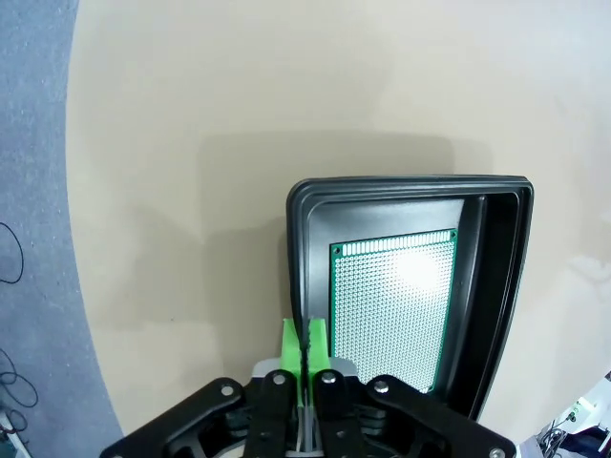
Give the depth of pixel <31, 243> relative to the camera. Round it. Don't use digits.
Eighty-four centimetres

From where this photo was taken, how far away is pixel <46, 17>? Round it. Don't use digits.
Sixty-seven centimetres

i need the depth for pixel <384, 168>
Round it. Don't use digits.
Seventeen centimetres

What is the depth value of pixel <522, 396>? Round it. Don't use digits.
Twenty-nine centimetres

